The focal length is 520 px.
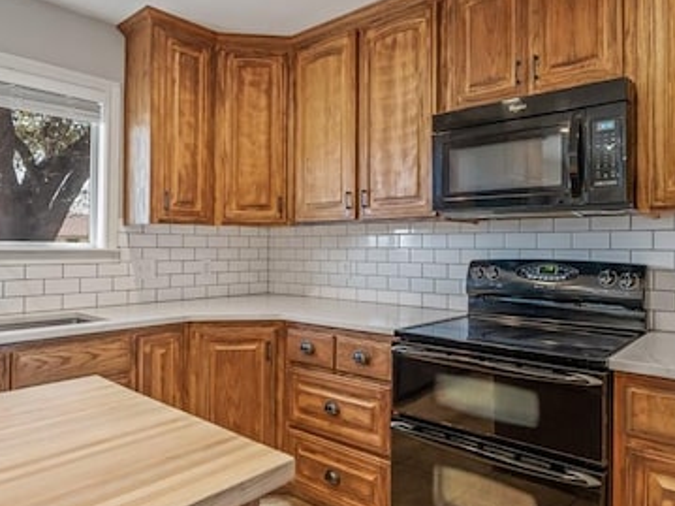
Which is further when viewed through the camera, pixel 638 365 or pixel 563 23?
pixel 563 23

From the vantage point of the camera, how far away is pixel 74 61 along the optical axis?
279 cm

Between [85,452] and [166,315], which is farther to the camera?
[166,315]

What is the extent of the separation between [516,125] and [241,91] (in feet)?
5.51

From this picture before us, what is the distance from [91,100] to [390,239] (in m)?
1.74

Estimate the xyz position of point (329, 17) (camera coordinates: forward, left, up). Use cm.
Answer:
(273, 2, 122)

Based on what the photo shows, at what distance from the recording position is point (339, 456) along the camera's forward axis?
2346 millimetres

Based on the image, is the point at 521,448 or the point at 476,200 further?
the point at 476,200

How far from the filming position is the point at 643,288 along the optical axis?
1.89 m

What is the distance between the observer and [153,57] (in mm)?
2778

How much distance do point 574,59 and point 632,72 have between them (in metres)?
0.22

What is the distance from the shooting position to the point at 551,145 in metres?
1.83

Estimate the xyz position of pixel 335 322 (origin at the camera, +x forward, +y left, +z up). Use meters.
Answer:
(2.33, -0.01, -0.31)

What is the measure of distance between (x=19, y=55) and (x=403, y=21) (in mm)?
1810

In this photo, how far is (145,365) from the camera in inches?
96.5

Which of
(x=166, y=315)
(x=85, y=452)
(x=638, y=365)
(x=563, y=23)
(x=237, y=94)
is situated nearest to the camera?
(x=85, y=452)

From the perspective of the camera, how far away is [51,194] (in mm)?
2809

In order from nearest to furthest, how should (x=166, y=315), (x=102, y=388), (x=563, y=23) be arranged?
(x=102, y=388)
(x=563, y=23)
(x=166, y=315)

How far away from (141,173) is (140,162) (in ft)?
0.22

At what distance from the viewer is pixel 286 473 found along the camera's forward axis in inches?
31.2

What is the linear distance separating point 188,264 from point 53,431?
2.33 metres

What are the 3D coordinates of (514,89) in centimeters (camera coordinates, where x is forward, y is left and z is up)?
(203, -72, 66)

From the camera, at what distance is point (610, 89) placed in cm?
170
